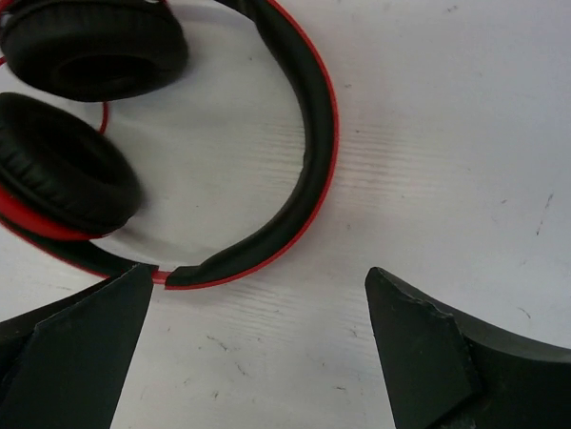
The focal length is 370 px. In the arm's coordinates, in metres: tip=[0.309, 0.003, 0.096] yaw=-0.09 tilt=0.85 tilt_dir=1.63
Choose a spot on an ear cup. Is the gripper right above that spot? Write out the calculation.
Ear cup: pixel (84, 51)
Where the gripper would land: (277, 260)
Offset right in the picture ≈ -0.084 m
Offset up in the picture ≈ 0.097 m
Picture right, in the arm's axes = (cos(yaw), sin(yaw)) = (cos(-0.09), sin(-0.09)) = (0.996, -0.090)
Picture up, in the arm's axes = (-sin(yaw), cos(yaw)) = (0.090, 0.996)
Move = offset right × picture right + offset up × picture up = -0.084 × (0.996, -0.090) + 0.097 × (0.090, 0.996) = (-0.075, 0.104) m
New position = tip + move = (0.309, 0.003) + (-0.075, 0.104) = (0.234, 0.107) m
Distance to move = √((-0.075)² + 0.104²) = 0.128 m
Lined up (within 0.02 m)? 0.128 ≥ 0.02, so no
